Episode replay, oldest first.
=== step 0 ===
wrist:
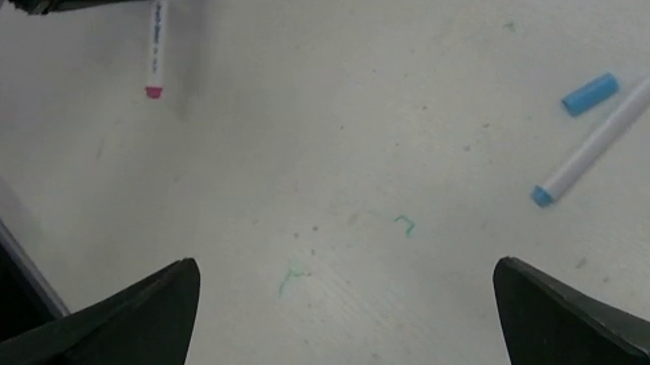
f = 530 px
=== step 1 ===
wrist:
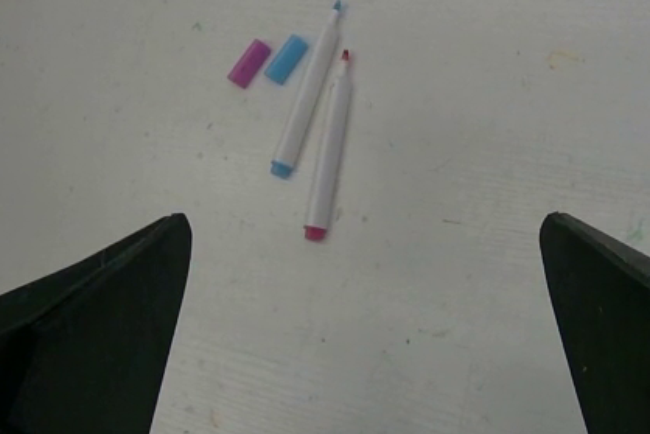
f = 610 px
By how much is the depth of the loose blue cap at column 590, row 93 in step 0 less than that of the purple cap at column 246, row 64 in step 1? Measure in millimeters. 65 mm
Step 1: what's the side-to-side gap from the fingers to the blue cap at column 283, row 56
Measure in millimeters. Left: 51 mm
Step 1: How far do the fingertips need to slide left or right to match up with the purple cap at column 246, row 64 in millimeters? Left: 74 mm
